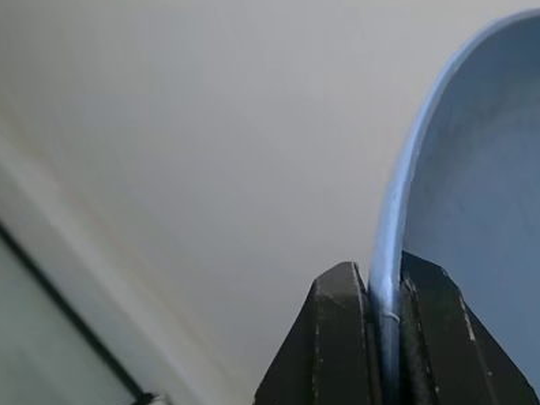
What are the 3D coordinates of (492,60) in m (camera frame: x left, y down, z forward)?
(-0.053, -0.033, 0.125)

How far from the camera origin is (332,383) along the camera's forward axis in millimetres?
62

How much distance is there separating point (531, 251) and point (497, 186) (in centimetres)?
2.0

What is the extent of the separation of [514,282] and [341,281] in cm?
7.1

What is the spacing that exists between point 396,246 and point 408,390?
22mm

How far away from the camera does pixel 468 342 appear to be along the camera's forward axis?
6.6cm

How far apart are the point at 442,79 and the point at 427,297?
5.1 centimetres

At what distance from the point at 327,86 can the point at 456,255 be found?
2.369 feet

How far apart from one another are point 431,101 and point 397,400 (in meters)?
0.056

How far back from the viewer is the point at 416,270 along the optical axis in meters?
0.078

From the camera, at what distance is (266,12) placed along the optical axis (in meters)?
0.823

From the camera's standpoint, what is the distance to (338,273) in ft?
0.273

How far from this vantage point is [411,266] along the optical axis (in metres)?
0.079

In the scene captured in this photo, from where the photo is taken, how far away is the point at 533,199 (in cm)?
13.7

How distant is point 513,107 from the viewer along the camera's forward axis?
0.135 m

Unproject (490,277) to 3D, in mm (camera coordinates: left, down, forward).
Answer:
(-53, 18, 126)

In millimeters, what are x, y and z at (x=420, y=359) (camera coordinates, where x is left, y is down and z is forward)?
(-19, 20, 65)

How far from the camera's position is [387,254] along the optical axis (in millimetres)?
78
